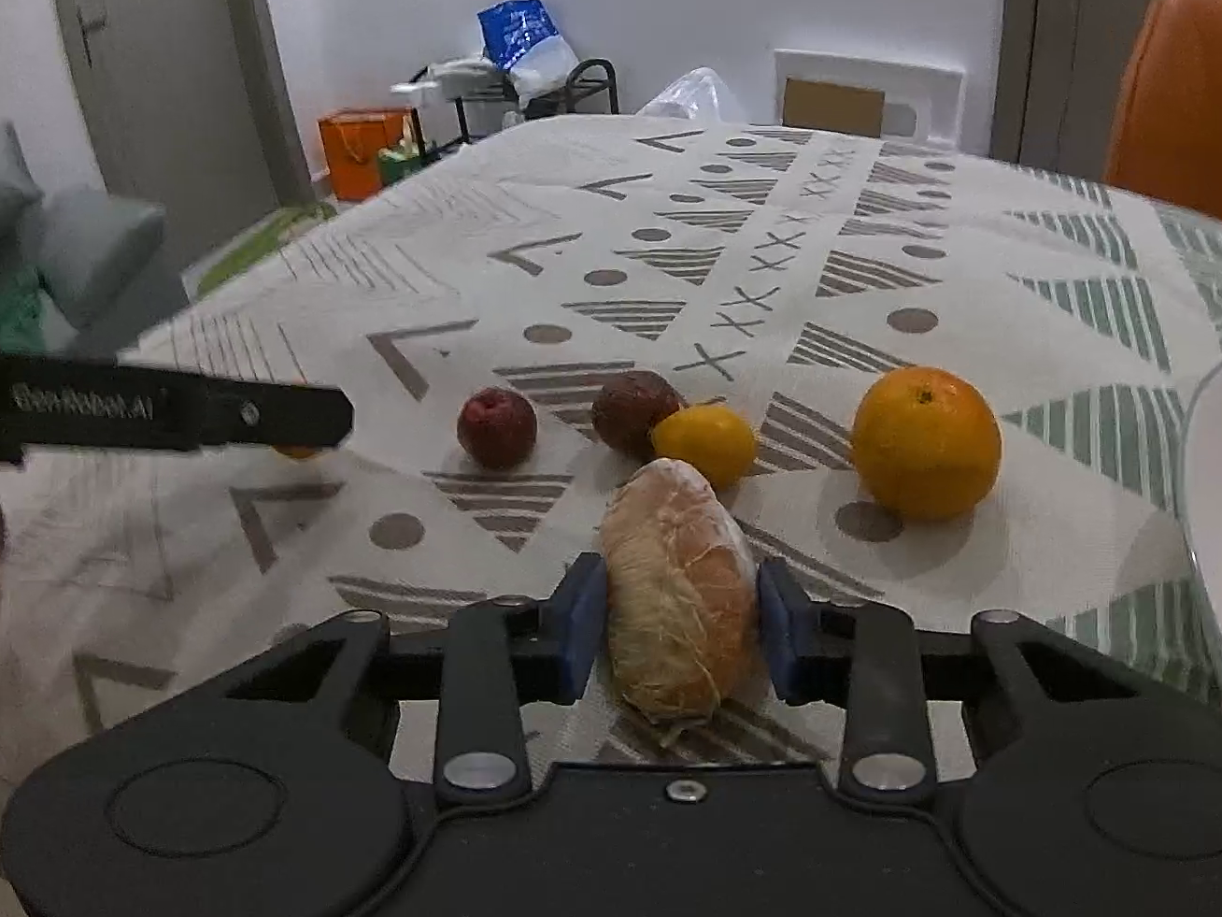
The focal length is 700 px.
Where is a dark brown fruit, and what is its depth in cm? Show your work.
Pixel: (632, 409)
Opposite edges: (610, 446), (657, 374)
Span in the image = √((657 − 610)² + (446 − 374)²) = 86 px
Actual span ≈ 2.5 cm
Depth = focal length × actual span / span in the image = 700 × 2.5 / 86 = 20.3 cm
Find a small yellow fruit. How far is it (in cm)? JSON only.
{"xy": [706, 445], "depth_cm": 18.8}
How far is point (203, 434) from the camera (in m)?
0.13
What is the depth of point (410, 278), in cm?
30.4
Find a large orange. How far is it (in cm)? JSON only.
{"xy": [926, 440], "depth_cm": 16.9}
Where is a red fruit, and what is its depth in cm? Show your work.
Pixel: (496, 427)
Opposite edges: (497, 387), (497, 471)
Span in the image = 471 − 387 = 84 px
Actual span ≈ 2.6 cm
Depth = focal length × actual span / span in the image = 700 × 2.6 / 84 = 21.7 cm
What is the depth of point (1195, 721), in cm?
5.3
